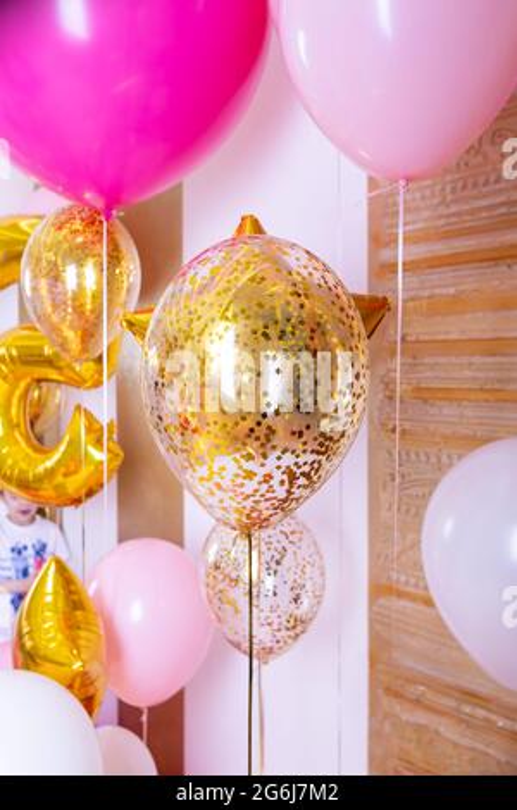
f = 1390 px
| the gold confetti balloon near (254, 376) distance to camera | 1.8 metres. |
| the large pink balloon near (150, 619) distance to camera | 2.4 metres. |
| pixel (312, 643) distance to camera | 2.6 metres. |
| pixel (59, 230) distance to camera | 2.4 metres. |
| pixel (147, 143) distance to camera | 2.1 metres. |
